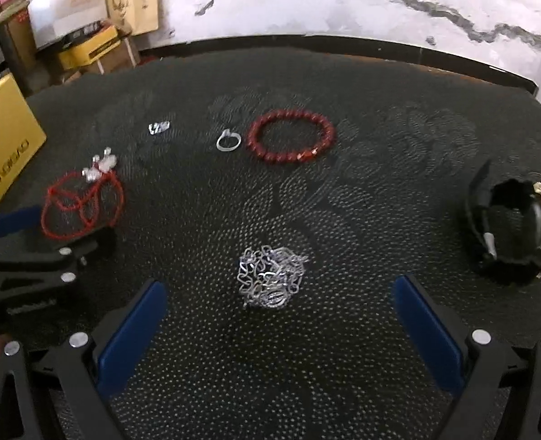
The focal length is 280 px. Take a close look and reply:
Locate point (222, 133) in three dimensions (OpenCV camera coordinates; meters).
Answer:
(-0.039, -0.069, 0.214)

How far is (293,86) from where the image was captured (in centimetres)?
25.1

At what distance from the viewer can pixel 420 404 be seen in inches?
3.72

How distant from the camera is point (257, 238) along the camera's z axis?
0.158m

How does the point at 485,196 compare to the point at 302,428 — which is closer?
the point at 302,428

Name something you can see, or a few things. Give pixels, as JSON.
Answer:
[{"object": "silver chain", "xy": [270, 277]}]

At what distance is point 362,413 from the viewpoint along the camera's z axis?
0.098 m

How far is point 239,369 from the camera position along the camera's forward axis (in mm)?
117

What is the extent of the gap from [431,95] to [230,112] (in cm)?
20.5

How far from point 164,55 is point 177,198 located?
171.6 cm

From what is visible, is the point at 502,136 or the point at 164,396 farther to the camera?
the point at 502,136

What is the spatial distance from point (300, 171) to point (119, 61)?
4.915 ft

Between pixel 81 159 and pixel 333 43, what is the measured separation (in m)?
1.396

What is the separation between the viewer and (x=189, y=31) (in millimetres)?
1284

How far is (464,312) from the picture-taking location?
116mm

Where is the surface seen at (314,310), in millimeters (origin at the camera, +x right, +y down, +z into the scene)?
(22, 45, 131)

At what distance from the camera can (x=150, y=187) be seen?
19.0cm
